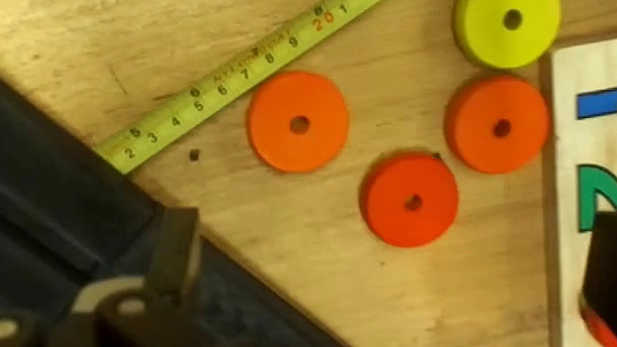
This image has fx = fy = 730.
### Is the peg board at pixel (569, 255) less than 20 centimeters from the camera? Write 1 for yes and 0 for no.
0

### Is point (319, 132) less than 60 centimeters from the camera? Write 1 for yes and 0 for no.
1

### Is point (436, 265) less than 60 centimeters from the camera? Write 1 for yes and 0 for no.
1

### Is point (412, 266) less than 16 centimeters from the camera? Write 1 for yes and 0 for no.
0

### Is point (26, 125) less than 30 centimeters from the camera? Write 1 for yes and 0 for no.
1

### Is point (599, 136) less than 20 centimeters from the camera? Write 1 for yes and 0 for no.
0

